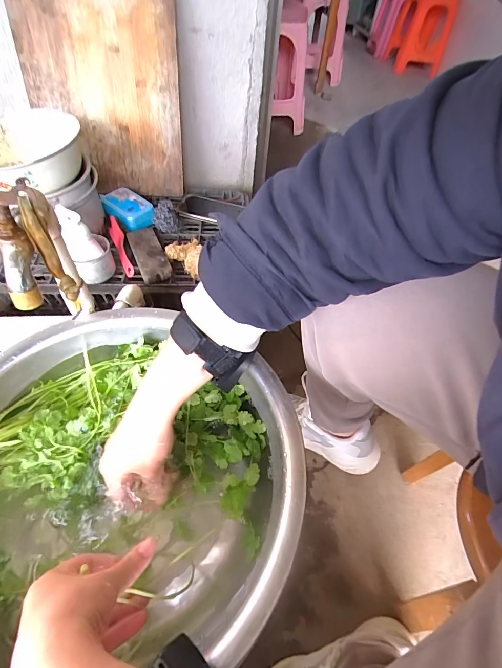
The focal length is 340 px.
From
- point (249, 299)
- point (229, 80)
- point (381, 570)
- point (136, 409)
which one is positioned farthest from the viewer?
point (229, 80)

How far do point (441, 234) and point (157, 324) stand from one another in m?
0.342

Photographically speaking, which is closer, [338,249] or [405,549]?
[338,249]

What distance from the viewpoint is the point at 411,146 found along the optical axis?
0.633 feet

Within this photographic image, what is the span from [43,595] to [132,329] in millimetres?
283

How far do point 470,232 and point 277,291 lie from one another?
5.25 inches

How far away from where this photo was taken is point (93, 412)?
405 mm

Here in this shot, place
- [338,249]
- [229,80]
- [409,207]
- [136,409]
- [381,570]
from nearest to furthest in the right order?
1. [409,207]
2. [338,249]
3. [136,409]
4. [381,570]
5. [229,80]

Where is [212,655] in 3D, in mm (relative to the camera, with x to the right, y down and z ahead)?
(-28, 232, 242)

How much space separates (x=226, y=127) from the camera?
832 millimetres

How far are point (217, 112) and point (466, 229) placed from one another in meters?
0.795

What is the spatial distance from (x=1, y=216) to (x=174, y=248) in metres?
0.436

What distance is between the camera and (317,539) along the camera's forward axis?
2.034ft

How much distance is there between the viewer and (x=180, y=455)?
390 millimetres

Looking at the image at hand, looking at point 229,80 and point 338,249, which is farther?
point 229,80

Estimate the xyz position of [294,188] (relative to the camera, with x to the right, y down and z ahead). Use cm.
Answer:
(3.1, -10.6, 24.4)

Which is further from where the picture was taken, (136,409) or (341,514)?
(341,514)

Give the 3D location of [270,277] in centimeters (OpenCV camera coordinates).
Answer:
(1.6, -4.5, 26.6)

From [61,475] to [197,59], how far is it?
0.827m

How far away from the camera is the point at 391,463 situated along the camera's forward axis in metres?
0.717

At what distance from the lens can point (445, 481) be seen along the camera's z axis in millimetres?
704

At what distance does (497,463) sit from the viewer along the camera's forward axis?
19.3cm

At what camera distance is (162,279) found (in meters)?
0.637
